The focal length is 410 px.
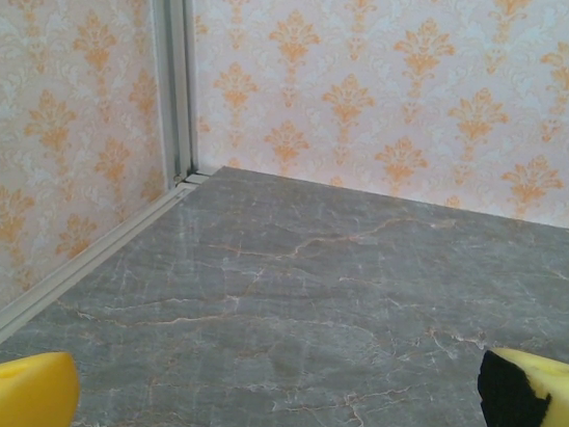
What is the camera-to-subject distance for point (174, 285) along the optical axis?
31.6 centimetres

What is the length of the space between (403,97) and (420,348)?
29.4cm

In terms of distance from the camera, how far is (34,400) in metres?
0.08

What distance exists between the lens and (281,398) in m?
0.23

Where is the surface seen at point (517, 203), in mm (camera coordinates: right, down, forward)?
(264, -12, 471)

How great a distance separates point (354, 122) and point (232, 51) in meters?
0.17

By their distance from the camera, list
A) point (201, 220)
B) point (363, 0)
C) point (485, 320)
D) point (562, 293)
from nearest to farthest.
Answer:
point (485, 320) < point (562, 293) < point (201, 220) < point (363, 0)

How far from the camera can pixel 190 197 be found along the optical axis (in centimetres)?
45.3

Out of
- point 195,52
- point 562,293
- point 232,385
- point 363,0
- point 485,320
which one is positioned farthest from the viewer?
point 195,52

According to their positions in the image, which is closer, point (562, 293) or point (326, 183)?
point (562, 293)

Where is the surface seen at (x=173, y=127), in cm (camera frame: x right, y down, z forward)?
(-14.6, -11.4, 53.6)

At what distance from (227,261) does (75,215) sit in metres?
0.18

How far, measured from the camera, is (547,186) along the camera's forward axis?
45.6 cm

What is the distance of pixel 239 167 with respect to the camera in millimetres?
562

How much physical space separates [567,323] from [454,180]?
0.704 ft

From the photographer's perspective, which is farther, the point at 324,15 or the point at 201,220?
the point at 324,15

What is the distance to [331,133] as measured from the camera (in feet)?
1.66

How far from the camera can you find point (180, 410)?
0.22 meters

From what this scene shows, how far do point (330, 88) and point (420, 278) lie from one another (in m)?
0.25

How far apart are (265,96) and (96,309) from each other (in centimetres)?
32.9

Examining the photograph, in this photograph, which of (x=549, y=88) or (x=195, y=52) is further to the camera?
(x=195, y=52)

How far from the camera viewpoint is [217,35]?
49.6cm

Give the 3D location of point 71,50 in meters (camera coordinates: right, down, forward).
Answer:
(-0.196, -0.150, 0.368)
